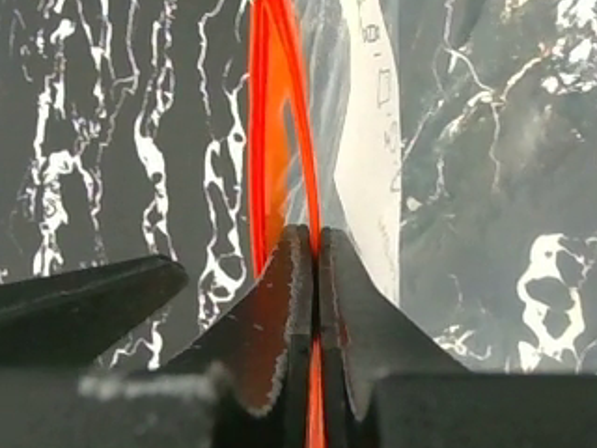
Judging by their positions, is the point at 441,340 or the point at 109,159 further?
the point at 109,159

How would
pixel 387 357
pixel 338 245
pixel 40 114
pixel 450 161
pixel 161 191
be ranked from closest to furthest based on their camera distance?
pixel 387 357, pixel 338 245, pixel 450 161, pixel 161 191, pixel 40 114

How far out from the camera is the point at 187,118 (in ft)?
1.196

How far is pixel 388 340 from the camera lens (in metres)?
0.089

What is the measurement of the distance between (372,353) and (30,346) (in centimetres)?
11.1

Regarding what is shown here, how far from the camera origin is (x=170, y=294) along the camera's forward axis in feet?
0.628

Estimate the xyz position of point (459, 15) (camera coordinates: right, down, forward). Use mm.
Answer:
(58, -75, 255)

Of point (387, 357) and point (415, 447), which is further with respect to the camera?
point (387, 357)

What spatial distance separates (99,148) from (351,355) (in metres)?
0.353

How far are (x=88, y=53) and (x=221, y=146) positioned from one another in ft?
0.379

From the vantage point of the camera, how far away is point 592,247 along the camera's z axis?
0.766ft

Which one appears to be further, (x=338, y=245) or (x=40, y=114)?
(x=40, y=114)

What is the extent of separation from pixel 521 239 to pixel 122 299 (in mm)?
134

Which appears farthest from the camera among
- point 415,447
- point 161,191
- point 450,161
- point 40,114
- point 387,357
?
point 40,114

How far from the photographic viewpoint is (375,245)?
279 millimetres

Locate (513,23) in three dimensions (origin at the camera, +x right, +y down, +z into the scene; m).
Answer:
(0.074, -0.069, 0.242)

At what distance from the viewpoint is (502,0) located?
245mm

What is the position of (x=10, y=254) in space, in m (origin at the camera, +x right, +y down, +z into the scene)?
(-0.185, 0.019, 0.480)

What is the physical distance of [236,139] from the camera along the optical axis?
0.346 m

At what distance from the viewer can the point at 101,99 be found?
1.333 feet

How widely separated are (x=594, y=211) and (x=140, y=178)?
0.792ft

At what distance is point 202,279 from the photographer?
37.0cm

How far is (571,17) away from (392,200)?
0.297 ft
